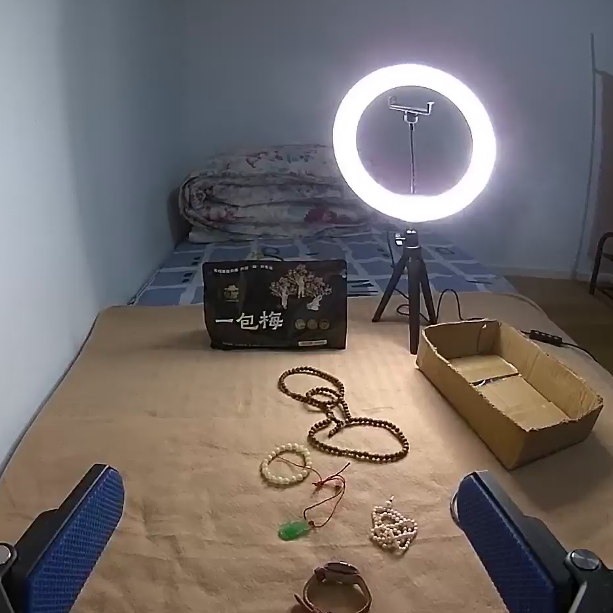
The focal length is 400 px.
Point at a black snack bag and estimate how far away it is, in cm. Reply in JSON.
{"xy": [257, 301], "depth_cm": 65.6}
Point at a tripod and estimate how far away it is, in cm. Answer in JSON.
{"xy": [410, 263], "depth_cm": 65.3}
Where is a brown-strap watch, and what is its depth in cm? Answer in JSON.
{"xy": [337, 571], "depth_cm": 31.2}
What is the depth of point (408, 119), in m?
0.524
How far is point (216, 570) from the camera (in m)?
0.331
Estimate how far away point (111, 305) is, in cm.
85.8
